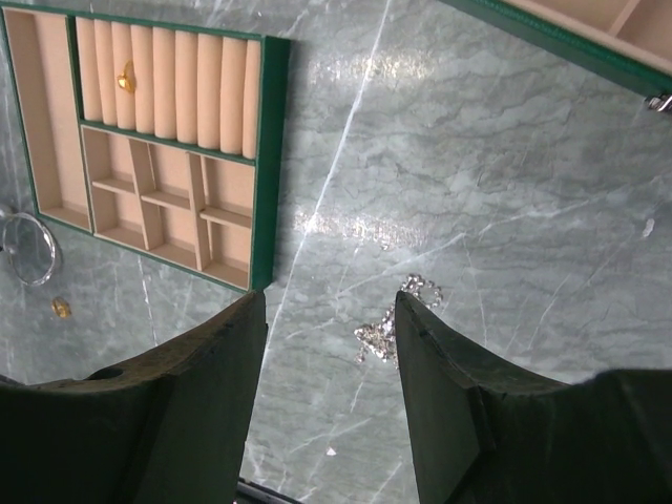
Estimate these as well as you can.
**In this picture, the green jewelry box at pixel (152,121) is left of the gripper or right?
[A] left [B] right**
[A] left

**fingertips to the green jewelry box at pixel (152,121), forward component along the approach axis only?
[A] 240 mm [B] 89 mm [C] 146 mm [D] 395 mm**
[C] 146 mm

